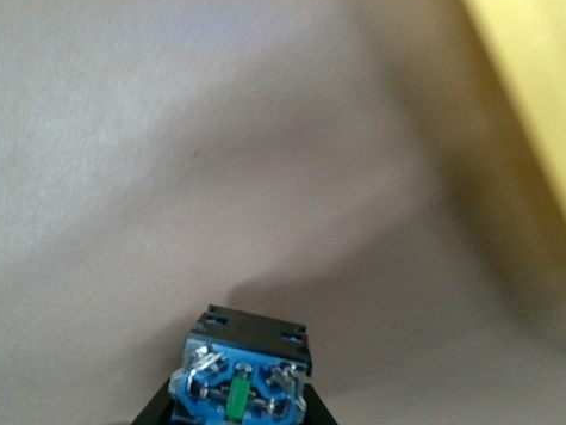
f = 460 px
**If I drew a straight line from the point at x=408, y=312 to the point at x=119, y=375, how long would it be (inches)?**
4.4

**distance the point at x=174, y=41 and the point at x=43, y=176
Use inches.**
2.5

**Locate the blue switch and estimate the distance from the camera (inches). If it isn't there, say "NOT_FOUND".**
x=237, y=407, 4.4 in

